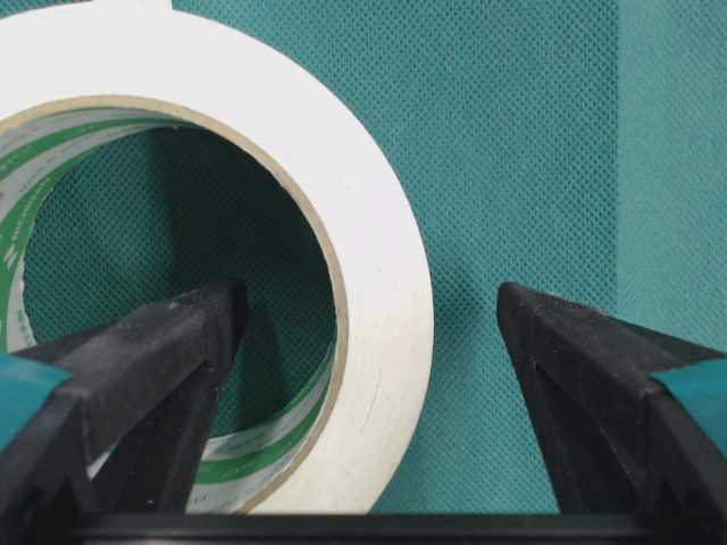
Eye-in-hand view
Q1. which is nearer, the duct tape at 375,227 or the surface at 464,449
A: the duct tape at 375,227
B: the surface at 464,449
A1. A

Q2. How much distance separates the camera from the surface at 26,135?
A: 12.6 cm
B: 24.9 cm
C: 6.4 cm
D: 49.0 cm
A2. A

Q3. Please report the distance between the lens and the surface at 118,24.
A: 24.4 cm
B: 8.0 cm
C: 11.6 cm
D: 16.8 cm
A3. C

Q4. The surface at 453,366 is it farther from camera than the surface at 225,65?
A: Yes
B: No
A4. A

